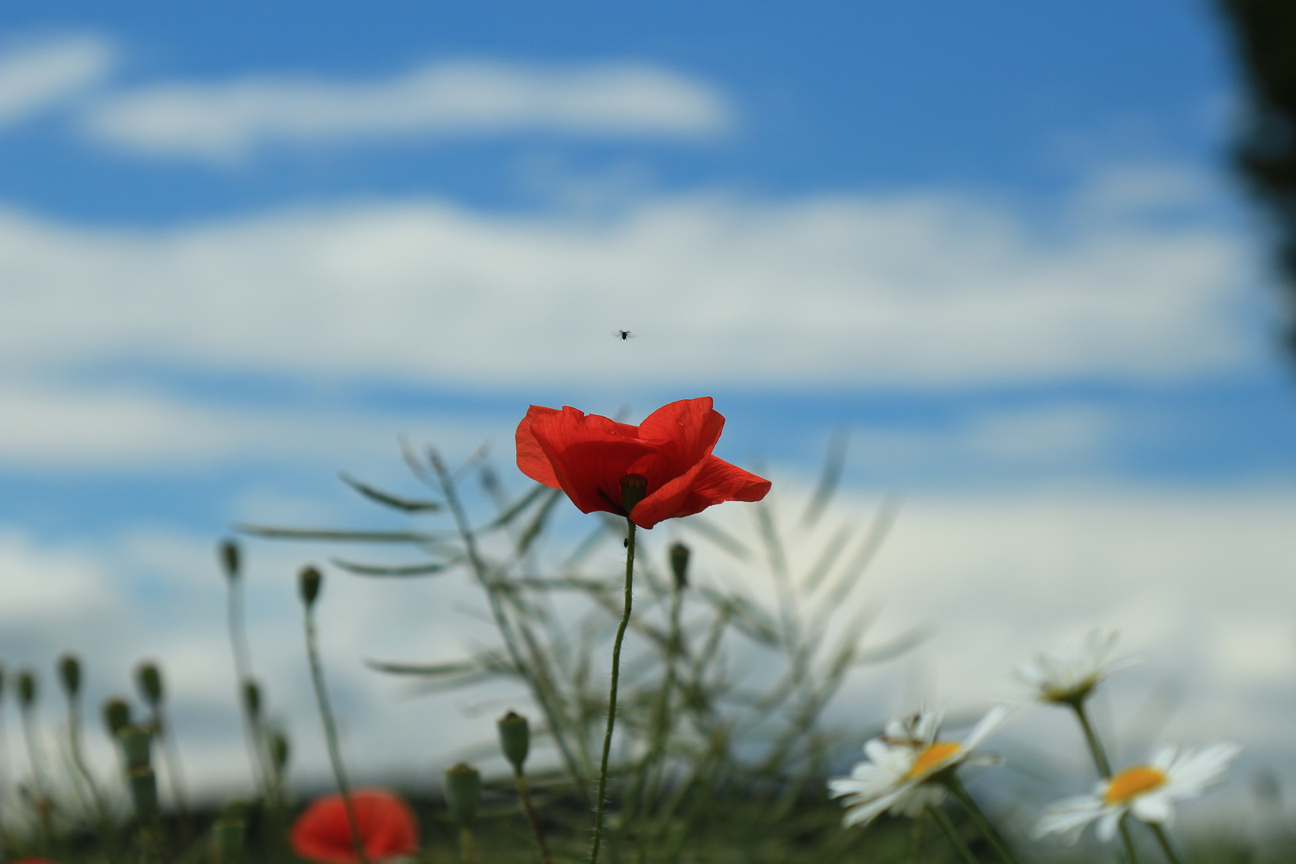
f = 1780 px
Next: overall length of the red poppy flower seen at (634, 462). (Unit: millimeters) Somewhere around 61 millimetres.
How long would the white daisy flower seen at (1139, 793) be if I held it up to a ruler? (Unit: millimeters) Approximately 52 millimetres.
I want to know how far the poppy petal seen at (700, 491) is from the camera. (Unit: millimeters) I'd estimate 441 millimetres.
